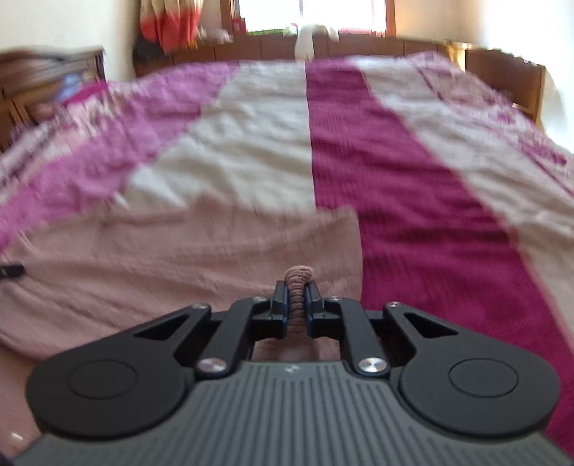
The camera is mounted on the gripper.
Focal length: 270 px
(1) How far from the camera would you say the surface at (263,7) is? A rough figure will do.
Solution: The distance from the camera to the surface at (263,7) is 6 feet.
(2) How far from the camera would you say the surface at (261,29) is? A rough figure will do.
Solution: The distance from the camera to the surface at (261,29) is 7 feet.
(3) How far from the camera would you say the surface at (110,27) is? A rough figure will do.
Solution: The distance from the camera to the surface at (110,27) is 4 feet.
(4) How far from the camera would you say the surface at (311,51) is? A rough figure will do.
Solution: The distance from the camera to the surface at (311,51) is 5 feet.
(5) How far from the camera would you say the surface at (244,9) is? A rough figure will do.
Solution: The distance from the camera to the surface at (244,9) is 6 feet.
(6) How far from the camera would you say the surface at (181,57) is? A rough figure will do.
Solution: The distance from the camera to the surface at (181,57) is 6 feet.
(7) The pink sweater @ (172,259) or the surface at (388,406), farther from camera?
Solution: Of the pink sweater @ (172,259) and the surface at (388,406), the more distant from the viewpoint is the pink sweater @ (172,259).
